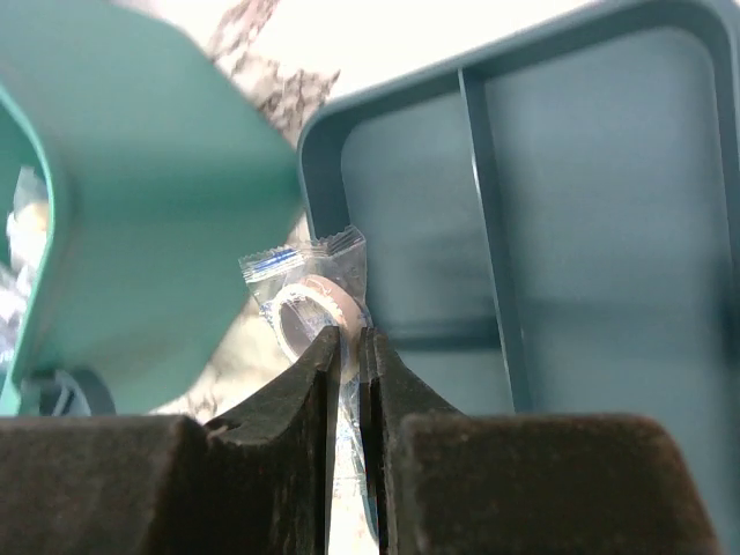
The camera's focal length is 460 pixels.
Query: How far away does point 590,191 sit from the point where this was shot?
Result: 6.5 inches
Query: Please report the distance between the lens and point 567,169.
Result: 6.6 inches
Query: What's the 3D distance point 702,208 to point 567,169?
Result: 1.8 inches
Query: What is the distance between point 249,419 and point 590,191, measured point to point?
Result: 5.8 inches
Query: Going by depth from the camera, is point 535,342 the nearer one relative to point 702,208? True or false?
Result: false
Query: which of point 249,419 and point 433,273 does the camera see from farther away
Result: point 433,273
Query: What's the depth of point 456,392 in this frame?
Result: 8.3 inches
